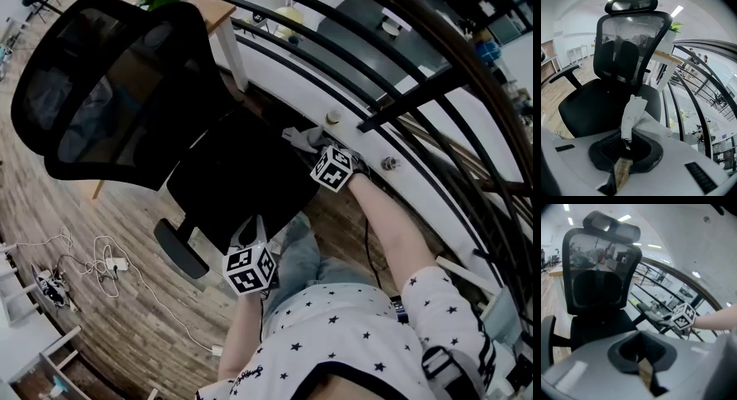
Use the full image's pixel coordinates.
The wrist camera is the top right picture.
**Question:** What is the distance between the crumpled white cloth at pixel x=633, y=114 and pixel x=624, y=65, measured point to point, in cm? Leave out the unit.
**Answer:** 33.6

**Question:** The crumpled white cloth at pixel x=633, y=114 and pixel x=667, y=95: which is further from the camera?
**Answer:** pixel x=667, y=95

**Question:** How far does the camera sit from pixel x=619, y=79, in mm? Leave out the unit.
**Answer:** 411

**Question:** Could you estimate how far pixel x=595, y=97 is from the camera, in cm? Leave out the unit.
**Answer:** 33.8

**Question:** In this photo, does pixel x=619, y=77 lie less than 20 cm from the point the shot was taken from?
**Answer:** no

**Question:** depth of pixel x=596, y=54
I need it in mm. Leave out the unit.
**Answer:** 328

